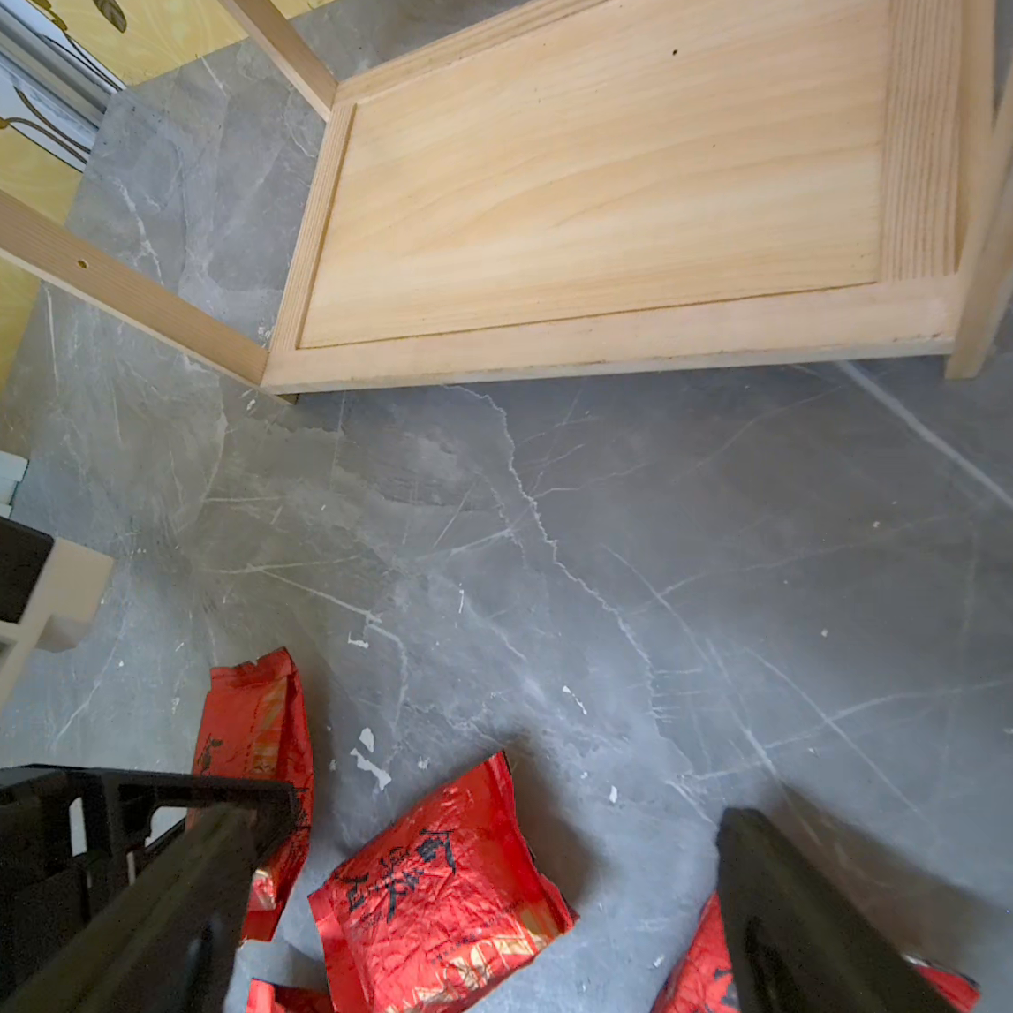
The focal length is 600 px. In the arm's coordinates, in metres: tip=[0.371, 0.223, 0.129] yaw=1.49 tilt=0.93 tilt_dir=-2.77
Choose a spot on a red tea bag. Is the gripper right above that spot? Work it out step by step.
Red tea bag: at (698, 995)
Spot straight below the gripper: (664, 786)
Gap right in the image ≈ 0.010 m
Gap up in the image ≈ -0.046 m
Image right, in the arm's axes = (cos(yaw), sin(yaw)) = (cos(1.49), sin(1.49)) = (0.081, 0.997)
Image up, in the arm's axes = (-sin(yaw), cos(yaw)) = (-0.997, 0.081)
Move = gap right · image right + gap up · image up = 0.010 · (0.081, 0.997) + (-0.046) · (-0.997, 0.081) = (0.047, 0.006) m
Target = tip + move = (0.371, 0.223) + (0.047, 0.006) = (0.418, 0.229) m
Distance to move = √(0.047² + 0.006²) = 0.047 m
Lined up (within 0.02 m)? 0.047 ≥ 0.02, so no
